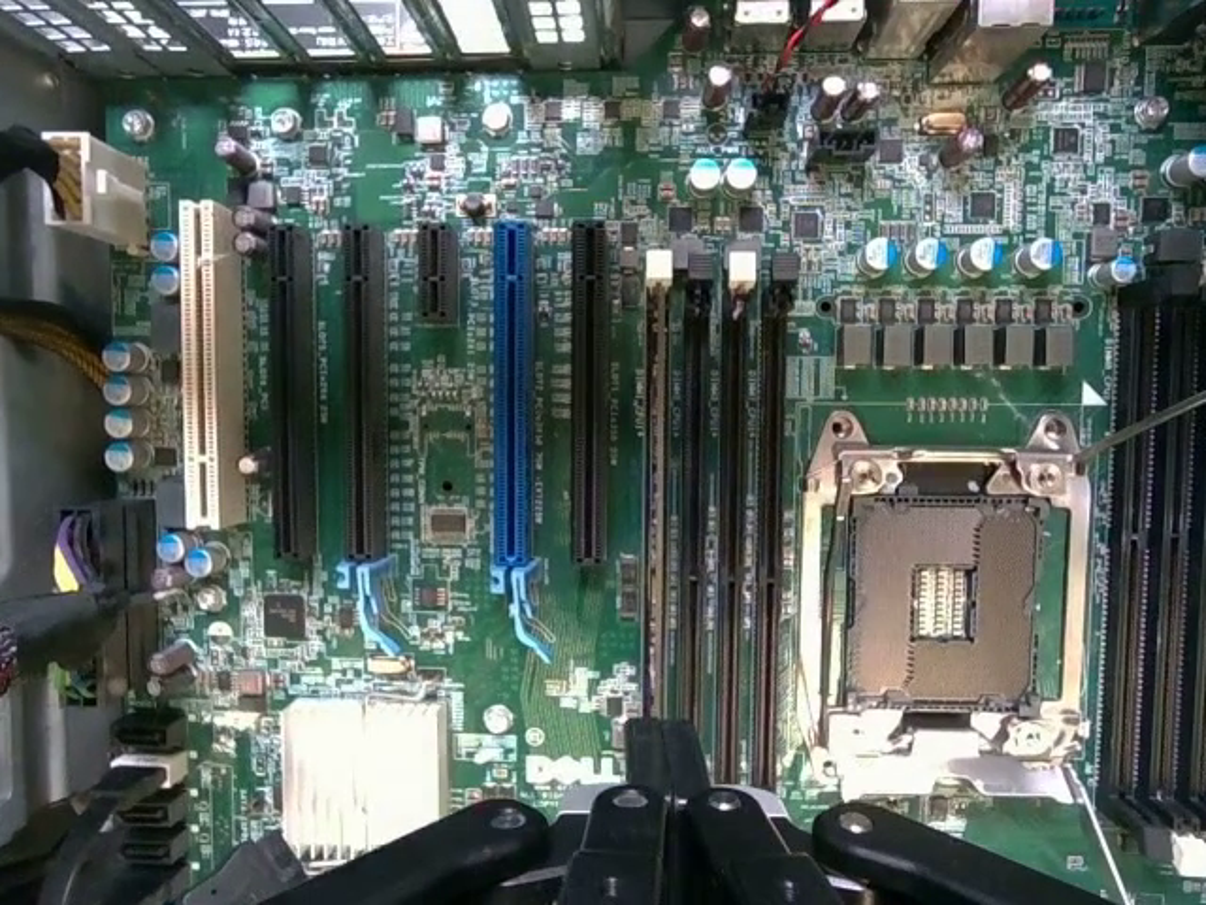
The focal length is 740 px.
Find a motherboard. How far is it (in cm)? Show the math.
Pixel: (558, 406)
Edges: (110, 452), (1191, 452)
Size in the image = 1191 - 110 = 1081 px
Real size ≈ 29.0 cm
Distance from the camera = focal length × real size / size in the image = 740 × 29.0 / 1081 = 19.9 cm
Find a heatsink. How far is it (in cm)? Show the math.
Pixel: (362, 758)
Edges: (284, 785), (448, 780)
Size in the image = √((448 - 284)² + (785 - 780)²) = 164 px
Real size ≈ 4.5 cm
Distance from the camera = focal length × real size / size in the image = 740 × 4.5 / 164 = 20.3 cm
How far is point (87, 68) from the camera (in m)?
0.200
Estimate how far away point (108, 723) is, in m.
0.209
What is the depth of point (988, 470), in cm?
19.8
